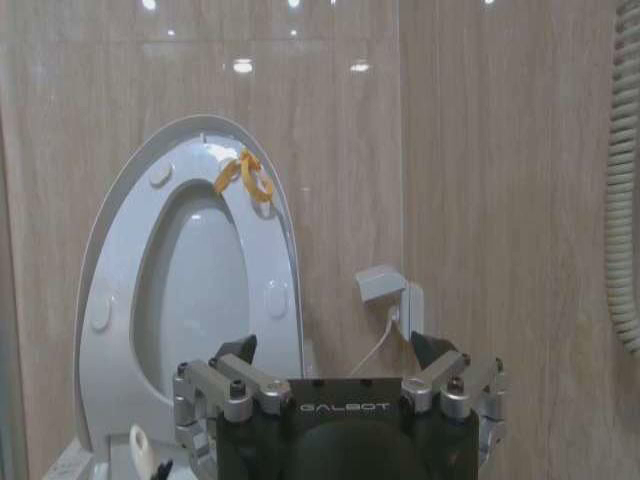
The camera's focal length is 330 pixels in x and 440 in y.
Q: Measure how far pixel (526, 48) and the small white wall box at (385, 290) are from each other. Measure in cm.
A: Approximately 47.3 centimeters.
Q: Am I right that the small white wall box at (385, 290) is closer to the camera than pixel (139, 350), or not? (yes/no)
A: No.
Q: Between pixel (193, 286) and pixel (15, 111), what's closest to the camera?
A: Should be pixel (193, 286).
Q: Pixel (526, 48) nearer to the lens than pixel (283, 305)? (yes/no)
A: Yes.
